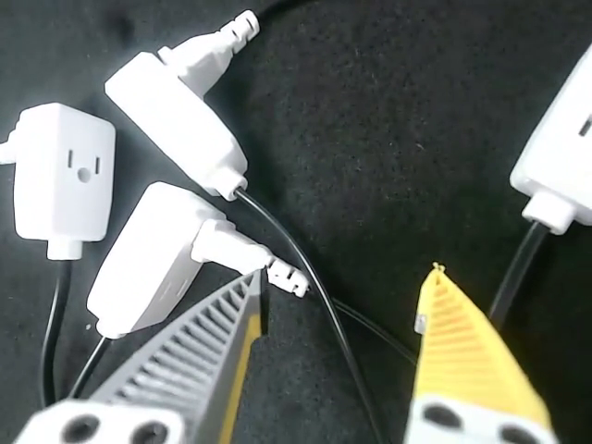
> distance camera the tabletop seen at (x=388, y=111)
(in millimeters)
roughly 144 millimeters
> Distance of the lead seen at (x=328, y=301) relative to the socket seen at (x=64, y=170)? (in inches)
roughly 4.1 inches
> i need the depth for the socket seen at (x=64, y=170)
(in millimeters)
roughly 152 millimeters
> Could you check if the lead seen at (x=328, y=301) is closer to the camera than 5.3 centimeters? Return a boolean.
false
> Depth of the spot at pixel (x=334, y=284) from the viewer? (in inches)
roughly 5.6 inches
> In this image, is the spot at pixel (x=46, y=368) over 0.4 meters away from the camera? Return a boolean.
false
